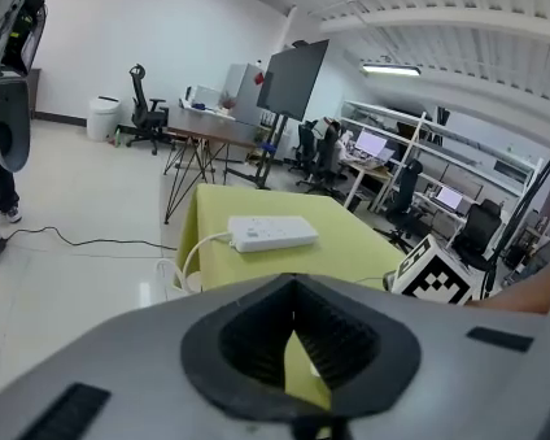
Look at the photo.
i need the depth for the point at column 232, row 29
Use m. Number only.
2.14

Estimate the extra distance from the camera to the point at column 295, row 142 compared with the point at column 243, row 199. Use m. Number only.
3.14

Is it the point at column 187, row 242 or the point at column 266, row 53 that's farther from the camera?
point at column 266, row 53

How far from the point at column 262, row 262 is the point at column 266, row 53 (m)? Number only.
3.62

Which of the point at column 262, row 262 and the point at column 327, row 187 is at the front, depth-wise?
point at column 262, row 262

